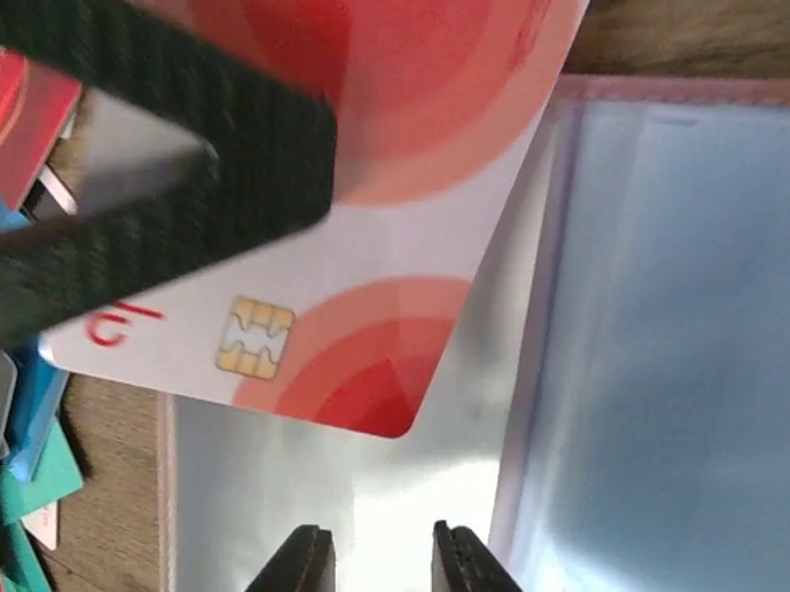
### Of the two upright gridlines in a rule-of-thirds overlay, which one, left or right, is more distant from the card holder near x=691, y=517?
left

### Placing a thin print of this photo face up on a lightbox and looking down, which side would the card holder near x=691, y=517 appear on: left or right?
right

